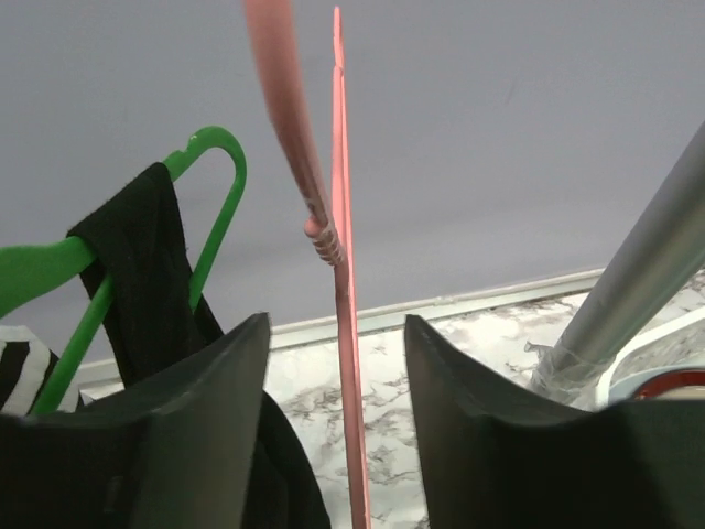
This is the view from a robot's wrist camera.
Question: what's the forward distance to the fabric at (28, 363) from the fingertips along the approach axis
Tell me briefly.
Answer: 6.7 centimetres.

Question: How much approach distance remains between the fingertips and the black cloth at (136, 231)? Answer in a sentence.
Answer: That'd be 3.9 centimetres.

Question: Figure out whether the black cloth at (136, 231) lies left or right of the hand. Tell me briefly.
Answer: Left!

